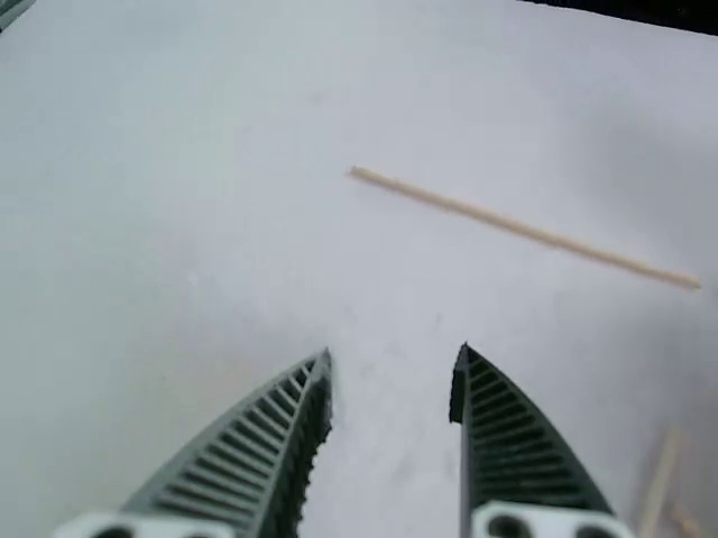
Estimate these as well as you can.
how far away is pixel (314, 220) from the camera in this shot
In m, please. Approximately 0.275 m.
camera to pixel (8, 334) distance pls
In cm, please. 25.7 cm or so.
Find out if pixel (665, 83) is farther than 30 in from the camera no
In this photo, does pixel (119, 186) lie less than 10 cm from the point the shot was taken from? no
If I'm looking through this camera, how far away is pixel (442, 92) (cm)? Pixel (442, 92) sits about 32.0 cm away.
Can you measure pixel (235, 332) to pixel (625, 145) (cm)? The distance is about 23.4 cm.
